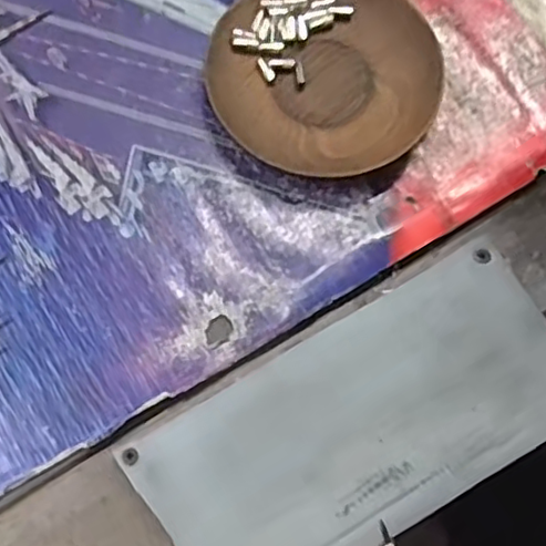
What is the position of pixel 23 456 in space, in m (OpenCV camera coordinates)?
(-0.111, 0.082, 0.302)

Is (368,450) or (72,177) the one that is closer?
(368,450)

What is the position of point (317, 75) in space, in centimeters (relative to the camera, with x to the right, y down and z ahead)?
(2.2, -10.0, 37.2)

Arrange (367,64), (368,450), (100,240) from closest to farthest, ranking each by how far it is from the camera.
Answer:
(368,450)
(100,240)
(367,64)

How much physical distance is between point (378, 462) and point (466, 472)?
0.04 meters

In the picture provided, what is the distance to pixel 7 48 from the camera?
37.3 cm

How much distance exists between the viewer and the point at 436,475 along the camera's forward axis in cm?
30.5

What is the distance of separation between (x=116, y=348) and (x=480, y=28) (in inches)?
10.06

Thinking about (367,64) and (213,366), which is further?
(367,64)

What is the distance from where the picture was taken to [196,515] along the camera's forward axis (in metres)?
0.29

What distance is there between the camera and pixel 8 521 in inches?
11.58

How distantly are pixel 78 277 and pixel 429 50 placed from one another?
21.0 cm

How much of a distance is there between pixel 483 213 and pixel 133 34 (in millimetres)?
204

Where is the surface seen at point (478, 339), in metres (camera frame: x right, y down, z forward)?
(0.096, 0.032, 0.329)

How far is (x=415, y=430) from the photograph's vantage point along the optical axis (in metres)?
0.31

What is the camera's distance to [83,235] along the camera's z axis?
34.2cm

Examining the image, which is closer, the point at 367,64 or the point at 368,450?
the point at 368,450

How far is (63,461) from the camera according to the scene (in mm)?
302

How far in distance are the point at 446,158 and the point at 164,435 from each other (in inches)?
7.79

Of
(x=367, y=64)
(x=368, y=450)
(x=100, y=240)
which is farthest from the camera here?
(x=367, y=64)

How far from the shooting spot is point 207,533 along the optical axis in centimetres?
29.1

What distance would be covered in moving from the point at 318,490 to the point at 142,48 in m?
0.24

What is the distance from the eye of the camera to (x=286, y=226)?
0.35 metres
